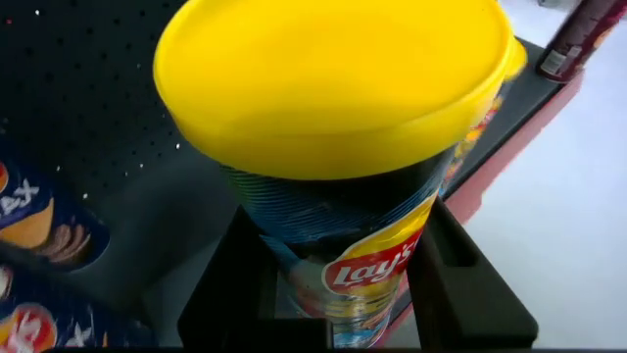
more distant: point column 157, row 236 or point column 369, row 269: Point column 157, row 236.
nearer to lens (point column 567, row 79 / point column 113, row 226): Point column 113, row 226.
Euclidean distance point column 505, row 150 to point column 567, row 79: 21.9 cm.
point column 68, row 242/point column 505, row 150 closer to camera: Point column 68, row 242.
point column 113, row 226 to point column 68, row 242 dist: 7.3 cm.
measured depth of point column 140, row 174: 43.7 cm.
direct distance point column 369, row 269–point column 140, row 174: 43.6 cm.
